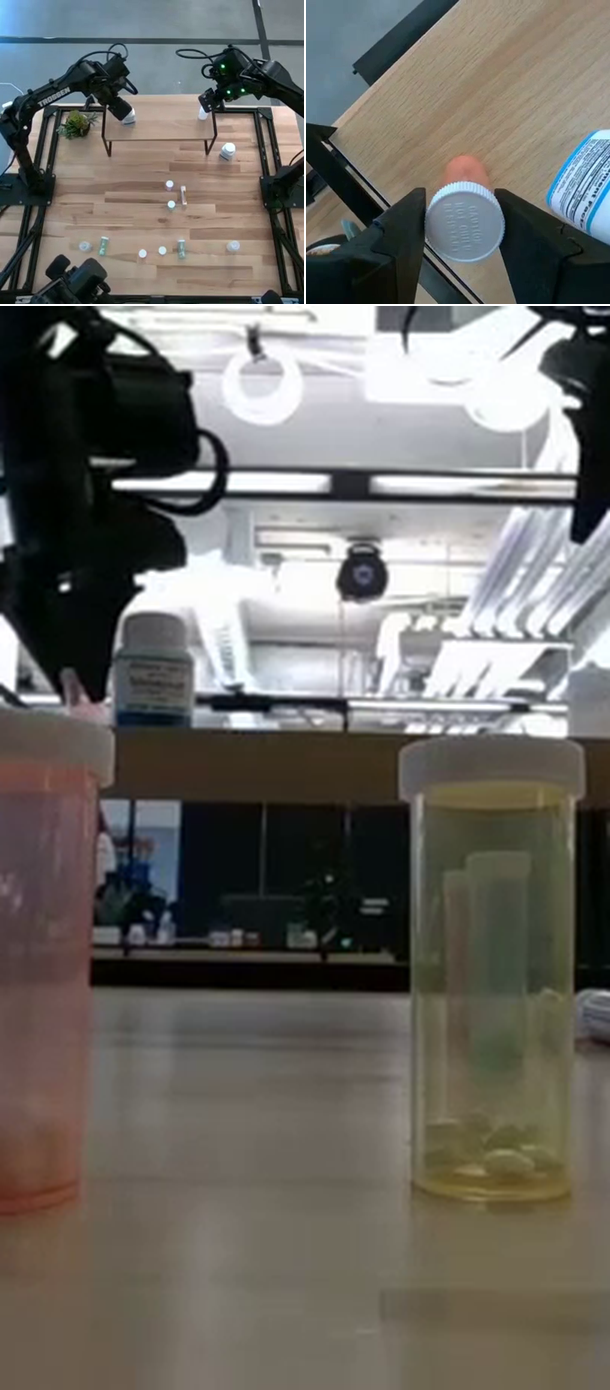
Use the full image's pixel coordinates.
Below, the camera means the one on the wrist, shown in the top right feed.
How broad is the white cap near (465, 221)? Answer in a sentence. I'd say 2.5 centimeters.
